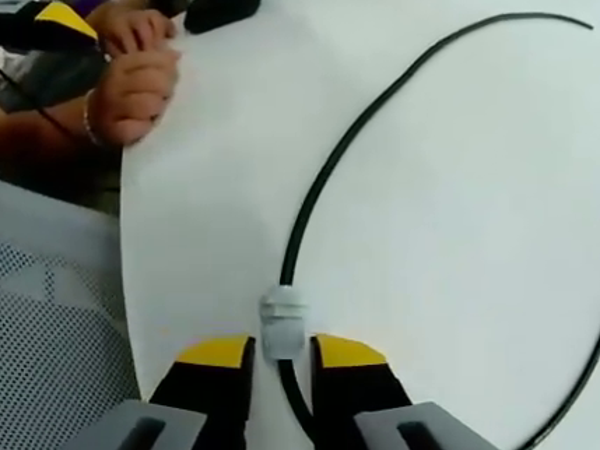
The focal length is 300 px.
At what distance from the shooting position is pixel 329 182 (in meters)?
0.17

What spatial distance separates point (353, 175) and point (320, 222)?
3.5cm

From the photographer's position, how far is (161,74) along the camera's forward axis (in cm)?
21.3

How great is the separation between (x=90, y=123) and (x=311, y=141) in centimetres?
22.7

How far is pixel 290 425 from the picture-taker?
0.12 metres

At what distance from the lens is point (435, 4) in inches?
9.12

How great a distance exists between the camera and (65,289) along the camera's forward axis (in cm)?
16.1

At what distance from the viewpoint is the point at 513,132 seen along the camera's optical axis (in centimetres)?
15.9

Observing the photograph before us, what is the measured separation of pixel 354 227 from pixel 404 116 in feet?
0.28

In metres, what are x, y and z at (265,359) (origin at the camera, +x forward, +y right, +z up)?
(0.137, -0.016, -0.068)

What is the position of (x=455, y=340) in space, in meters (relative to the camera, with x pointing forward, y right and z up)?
(0.123, 0.076, -0.058)

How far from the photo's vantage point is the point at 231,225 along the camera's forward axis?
0.17 metres

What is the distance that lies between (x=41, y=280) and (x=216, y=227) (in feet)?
0.46

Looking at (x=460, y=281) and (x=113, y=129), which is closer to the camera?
(x=460, y=281)

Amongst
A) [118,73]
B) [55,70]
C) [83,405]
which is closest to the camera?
[83,405]

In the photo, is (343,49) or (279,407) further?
(343,49)

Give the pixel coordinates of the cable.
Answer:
(336, 157)

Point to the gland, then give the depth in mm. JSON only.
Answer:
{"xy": [284, 323], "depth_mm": 132}

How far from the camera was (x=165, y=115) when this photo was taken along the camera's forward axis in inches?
8.96
